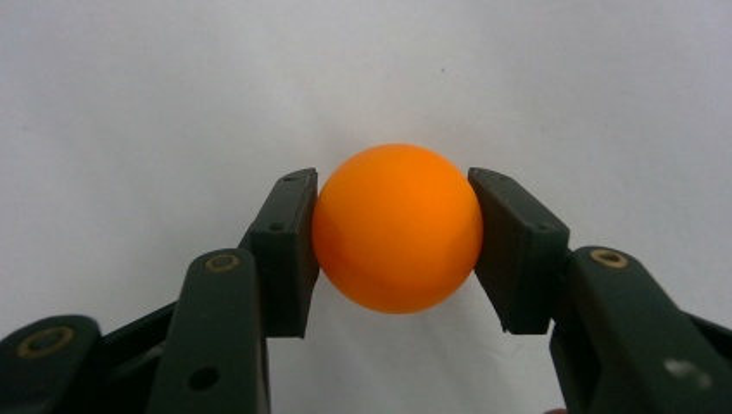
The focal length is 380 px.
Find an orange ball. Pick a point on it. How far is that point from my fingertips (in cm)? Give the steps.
Where the fingertips would meet: at (395, 228), depth ≈ 11.2 cm
Orange ball: at (397, 219), depth ≈ 8.6 cm
Ahead = object depth − fingertip depth = 8.6 − 11.2 = -2.6 cm
Right of the fingertips ≈ -0.1 cm
Down from the fingertips ≈ -0.4 cm
Straight-line distance = √(ahead² + right² + down²) = √((-2.6)² + (-0.1)² + (-0.4)²) = 2.6 cm
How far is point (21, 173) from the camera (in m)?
0.128
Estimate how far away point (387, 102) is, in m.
0.130
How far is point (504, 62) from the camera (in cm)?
13.0
